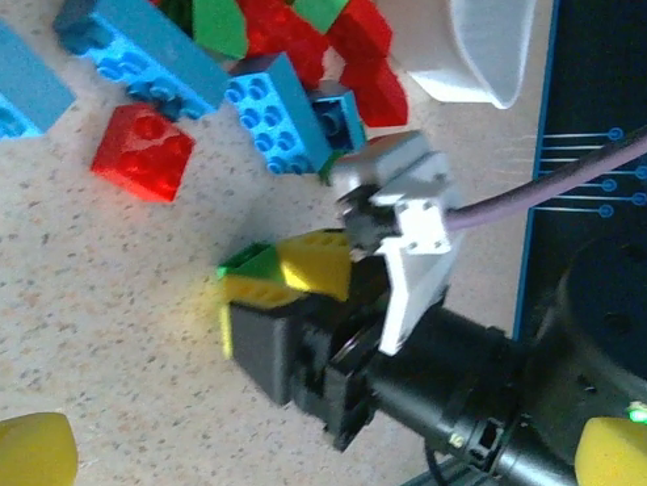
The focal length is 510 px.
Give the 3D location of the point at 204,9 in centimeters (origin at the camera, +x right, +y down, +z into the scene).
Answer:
(-5.0, -9.8, 21.5)

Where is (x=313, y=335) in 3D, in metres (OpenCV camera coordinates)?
(-0.004, 0.039, 0.214)

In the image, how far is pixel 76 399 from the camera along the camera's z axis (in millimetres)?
215

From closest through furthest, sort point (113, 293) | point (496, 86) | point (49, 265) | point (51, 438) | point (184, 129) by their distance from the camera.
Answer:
point (51, 438)
point (49, 265)
point (113, 293)
point (184, 129)
point (496, 86)

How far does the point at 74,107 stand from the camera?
8.09 inches

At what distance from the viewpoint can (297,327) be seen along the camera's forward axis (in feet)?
0.72

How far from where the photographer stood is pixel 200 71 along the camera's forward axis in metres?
0.21

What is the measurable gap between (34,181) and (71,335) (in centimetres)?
6.5

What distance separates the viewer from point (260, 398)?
30.8 cm

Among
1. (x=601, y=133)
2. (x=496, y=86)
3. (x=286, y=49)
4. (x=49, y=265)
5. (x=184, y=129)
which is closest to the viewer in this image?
(x=49, y=265)

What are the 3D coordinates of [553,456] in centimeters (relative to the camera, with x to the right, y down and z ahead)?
(8.5, 7.9, 18.7)

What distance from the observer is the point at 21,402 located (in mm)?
197

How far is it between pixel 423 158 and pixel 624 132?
648 mm

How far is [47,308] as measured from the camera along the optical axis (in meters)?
0.20

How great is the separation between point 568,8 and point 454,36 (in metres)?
0.57

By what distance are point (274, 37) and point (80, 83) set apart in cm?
10.2

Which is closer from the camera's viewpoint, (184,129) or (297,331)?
(297,331)

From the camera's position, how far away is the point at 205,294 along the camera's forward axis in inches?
10.55

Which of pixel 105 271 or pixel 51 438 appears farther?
pixel 105 271

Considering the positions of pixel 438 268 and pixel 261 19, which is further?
pixel 261 19

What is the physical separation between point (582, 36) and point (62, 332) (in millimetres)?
821

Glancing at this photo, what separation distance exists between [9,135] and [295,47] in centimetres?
15.7

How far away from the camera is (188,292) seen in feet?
0.85
